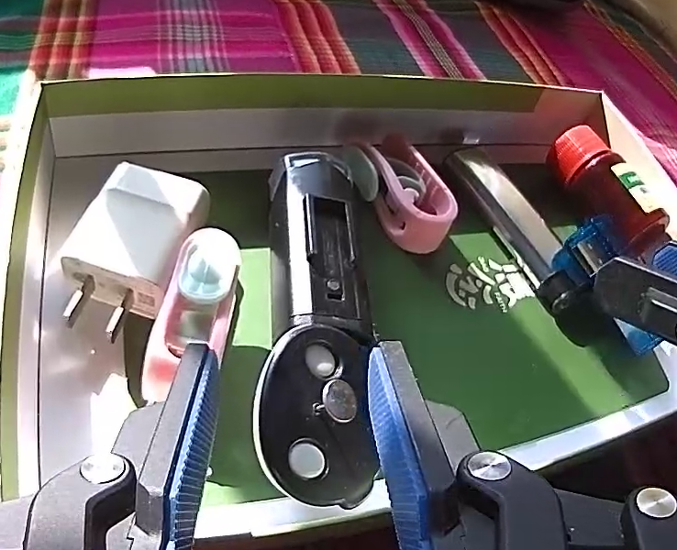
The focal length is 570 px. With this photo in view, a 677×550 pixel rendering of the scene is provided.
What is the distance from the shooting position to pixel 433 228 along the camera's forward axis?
187 mm

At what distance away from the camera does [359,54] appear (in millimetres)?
273

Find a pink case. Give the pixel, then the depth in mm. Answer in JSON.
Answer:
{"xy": [200, 297], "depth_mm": 142}

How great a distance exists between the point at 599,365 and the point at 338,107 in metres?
0.14

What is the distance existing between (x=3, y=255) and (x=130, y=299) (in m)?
0.04

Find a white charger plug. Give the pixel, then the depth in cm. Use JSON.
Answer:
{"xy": [131, 242], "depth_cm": 14.9}

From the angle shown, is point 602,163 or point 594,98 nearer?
point 602,163

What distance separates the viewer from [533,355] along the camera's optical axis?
0.18 m

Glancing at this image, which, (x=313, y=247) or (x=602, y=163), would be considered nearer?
(x=313, y=247)

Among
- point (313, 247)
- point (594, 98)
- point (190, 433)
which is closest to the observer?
point (190, 433)

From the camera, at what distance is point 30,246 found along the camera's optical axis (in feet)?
0.47

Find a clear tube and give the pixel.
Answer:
[503,210]

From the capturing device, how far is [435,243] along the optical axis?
19.4 cm

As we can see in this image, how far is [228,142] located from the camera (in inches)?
7.87

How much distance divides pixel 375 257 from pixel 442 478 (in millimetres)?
115

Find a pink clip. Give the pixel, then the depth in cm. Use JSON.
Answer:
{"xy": [416, 201], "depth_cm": 19.2}

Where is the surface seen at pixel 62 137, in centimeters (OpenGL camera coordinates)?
(-9.7, 4.7, -17.9)

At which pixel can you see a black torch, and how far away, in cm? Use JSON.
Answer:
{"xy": [319, 288], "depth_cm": 15.5}

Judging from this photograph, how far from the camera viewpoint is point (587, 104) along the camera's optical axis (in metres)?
0.24

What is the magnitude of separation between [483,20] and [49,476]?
0.35 m

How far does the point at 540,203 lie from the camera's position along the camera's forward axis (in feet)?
0.75

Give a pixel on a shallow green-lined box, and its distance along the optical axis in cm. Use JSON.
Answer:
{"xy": [30, 233], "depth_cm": 14.4}

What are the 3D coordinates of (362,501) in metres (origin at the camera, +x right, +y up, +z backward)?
(0.007, -0.058, -0.136)
